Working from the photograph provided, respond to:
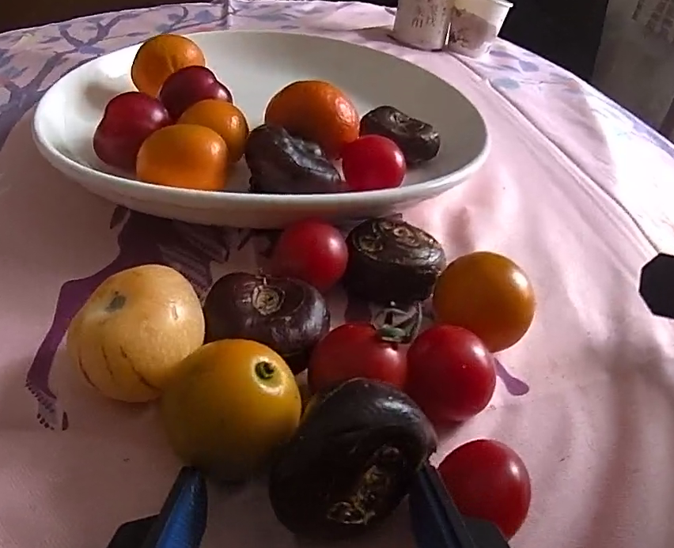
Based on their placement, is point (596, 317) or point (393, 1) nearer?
point (596, 317)

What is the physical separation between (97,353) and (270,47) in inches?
12.30

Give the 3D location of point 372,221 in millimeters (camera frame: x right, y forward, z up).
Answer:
(15, 196, 21)

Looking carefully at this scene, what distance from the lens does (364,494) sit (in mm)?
105

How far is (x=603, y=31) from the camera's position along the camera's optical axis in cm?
142.1

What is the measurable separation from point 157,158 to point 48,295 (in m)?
0.069

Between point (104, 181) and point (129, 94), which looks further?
point (129, 94)

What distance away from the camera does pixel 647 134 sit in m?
0.454

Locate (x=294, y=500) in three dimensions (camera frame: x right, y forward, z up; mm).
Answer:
(-10, 104, -52)

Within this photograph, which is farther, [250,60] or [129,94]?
[250,60]

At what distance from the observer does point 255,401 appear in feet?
0.370

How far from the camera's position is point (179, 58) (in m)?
0.274

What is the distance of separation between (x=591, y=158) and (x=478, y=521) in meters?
0.364

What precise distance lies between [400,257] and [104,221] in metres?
0.134

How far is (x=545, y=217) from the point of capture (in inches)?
10.61

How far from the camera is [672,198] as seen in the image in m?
0.353

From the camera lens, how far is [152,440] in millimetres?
130

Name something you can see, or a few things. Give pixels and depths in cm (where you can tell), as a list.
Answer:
- dark water chestnut [352, 459]
- pale striped fruit [135, 330]: 12.4 cm
